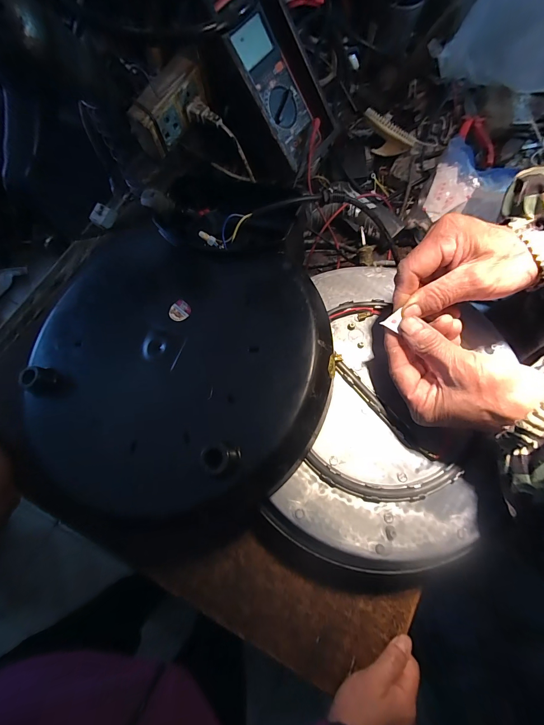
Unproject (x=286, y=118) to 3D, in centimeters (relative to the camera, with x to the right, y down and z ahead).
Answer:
(1.8, -30.8, 39.5)

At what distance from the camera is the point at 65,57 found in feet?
0.88

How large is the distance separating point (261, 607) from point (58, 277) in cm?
49.9

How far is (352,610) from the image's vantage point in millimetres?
344

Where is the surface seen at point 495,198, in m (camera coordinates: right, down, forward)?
(0.312, -0.228, 0.436)

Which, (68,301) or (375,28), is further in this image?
(375,28)

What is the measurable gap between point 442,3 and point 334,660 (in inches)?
35.79

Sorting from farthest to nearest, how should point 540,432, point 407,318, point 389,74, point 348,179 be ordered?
point 389,74 → point 348,179 → point 407,318 → point 540,432

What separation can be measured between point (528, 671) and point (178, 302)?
1.18 meters

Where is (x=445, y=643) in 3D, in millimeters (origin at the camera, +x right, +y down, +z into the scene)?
(468, 756, 843)

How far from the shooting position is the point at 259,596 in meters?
0.34

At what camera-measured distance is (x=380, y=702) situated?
29.3cm

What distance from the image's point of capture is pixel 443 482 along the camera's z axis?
289 mm

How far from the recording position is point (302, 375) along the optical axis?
272mm

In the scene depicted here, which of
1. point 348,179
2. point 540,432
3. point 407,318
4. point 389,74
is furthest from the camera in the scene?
point 389,74

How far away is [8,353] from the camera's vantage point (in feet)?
1.35

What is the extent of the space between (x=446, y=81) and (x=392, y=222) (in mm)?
269

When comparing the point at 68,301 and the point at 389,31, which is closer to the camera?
the point at 68,301

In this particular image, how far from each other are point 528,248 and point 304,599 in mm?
396

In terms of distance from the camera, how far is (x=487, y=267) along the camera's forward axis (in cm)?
24.1

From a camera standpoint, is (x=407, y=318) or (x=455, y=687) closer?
(x=407, y=318)

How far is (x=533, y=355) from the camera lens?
1.076ft

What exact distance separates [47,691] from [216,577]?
0.20 meters
